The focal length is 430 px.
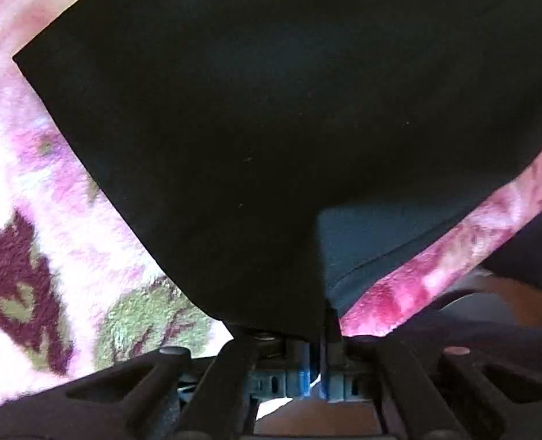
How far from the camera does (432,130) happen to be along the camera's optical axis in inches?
7.30

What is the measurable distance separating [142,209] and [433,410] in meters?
0.14

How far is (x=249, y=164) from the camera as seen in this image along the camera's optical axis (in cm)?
18.1

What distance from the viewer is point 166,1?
0.17 m

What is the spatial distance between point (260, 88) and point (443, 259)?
11.6 centimetres

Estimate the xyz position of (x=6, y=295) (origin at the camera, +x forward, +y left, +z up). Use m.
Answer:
(0.164, 0.118, -0.032)

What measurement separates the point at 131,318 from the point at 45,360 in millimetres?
47

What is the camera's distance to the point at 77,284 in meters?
0.17

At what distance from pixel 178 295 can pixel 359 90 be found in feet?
0.38

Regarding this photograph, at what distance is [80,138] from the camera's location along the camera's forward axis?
6.62 inches

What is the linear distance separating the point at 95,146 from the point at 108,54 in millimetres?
40

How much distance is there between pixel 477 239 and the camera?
202 millimetres

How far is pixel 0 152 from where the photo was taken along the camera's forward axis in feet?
0.53

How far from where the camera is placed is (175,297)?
0.587 feet

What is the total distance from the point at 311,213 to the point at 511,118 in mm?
113

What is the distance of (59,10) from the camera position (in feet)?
0.54

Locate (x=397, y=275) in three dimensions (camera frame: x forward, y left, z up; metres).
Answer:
(0.192, -0.057, -0.025)

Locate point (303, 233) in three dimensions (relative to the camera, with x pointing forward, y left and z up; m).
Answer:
(0.185, -0.014, -0.006)
